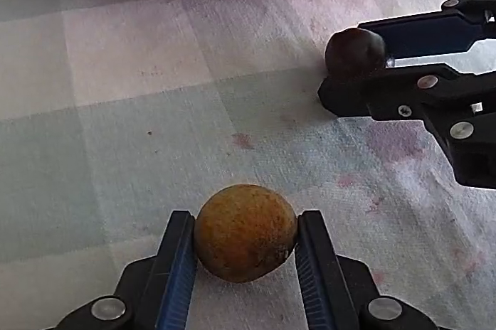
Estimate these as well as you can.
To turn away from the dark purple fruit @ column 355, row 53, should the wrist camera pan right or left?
left
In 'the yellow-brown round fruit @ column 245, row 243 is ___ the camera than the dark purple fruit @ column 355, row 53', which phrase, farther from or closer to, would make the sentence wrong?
farther from
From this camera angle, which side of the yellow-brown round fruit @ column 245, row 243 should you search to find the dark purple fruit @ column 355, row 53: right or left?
right
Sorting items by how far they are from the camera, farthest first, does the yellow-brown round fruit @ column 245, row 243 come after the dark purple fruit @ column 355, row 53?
yes
